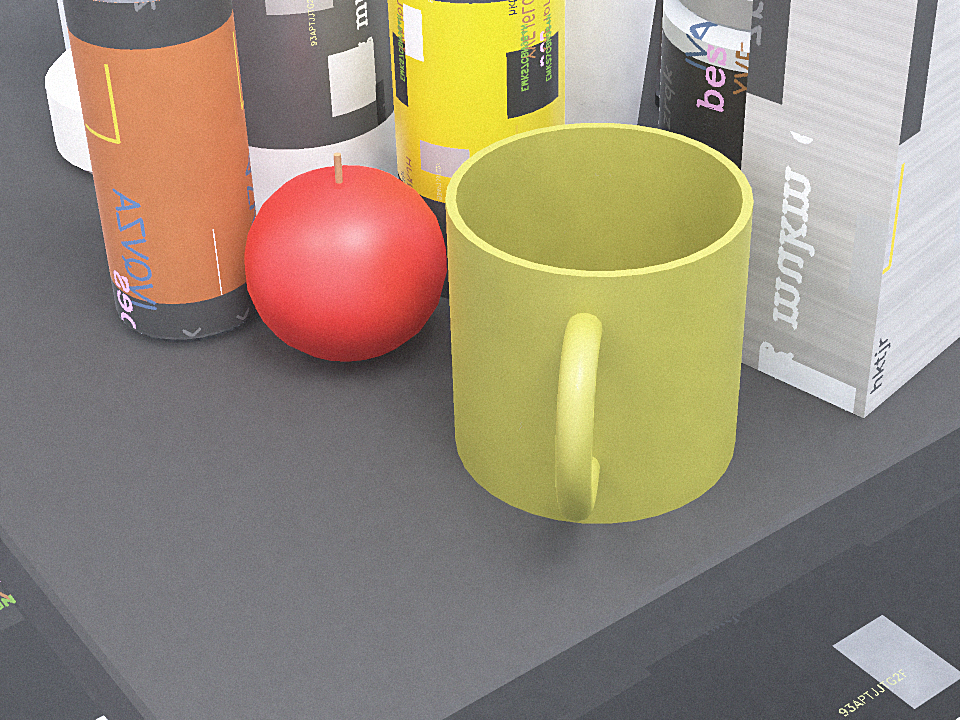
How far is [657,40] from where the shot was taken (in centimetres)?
80.2

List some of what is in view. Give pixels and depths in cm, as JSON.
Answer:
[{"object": "mug", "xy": [598, 318], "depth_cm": 48.3}]

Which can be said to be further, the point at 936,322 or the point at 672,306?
the point at 936,322

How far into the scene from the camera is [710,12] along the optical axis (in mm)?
624

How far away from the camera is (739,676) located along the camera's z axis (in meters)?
1.405

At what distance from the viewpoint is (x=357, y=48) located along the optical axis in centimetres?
62.9

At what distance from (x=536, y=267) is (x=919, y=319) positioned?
0.510 ft

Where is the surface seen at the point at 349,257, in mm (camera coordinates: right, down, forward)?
(-42, -33, 558)

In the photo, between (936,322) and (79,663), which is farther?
(936,322)

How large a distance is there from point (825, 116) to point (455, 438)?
0.153m

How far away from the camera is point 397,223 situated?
1.858 feet

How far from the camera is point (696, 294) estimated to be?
1.602ft

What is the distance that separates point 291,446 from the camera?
561 millimetres

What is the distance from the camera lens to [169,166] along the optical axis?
0.566 m

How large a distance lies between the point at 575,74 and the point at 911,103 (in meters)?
0.204

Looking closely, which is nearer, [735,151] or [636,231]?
[636,231]

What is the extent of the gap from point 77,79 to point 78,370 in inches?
3.96

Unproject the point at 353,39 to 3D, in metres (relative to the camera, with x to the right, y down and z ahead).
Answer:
(-0.045, -0.115, 0.626)
